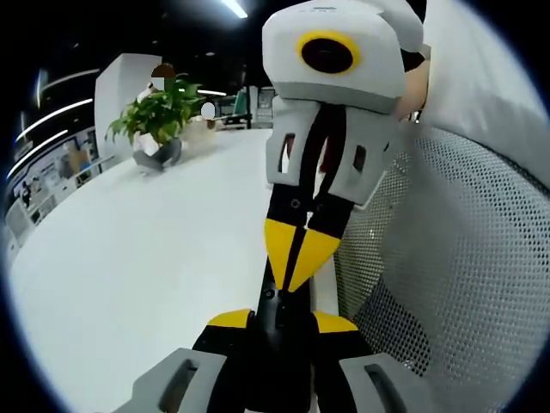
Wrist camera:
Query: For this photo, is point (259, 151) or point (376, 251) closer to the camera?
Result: Point (376, 251)
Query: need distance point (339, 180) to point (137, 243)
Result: 25 centimeters
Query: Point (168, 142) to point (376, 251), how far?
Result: 62 centimeters
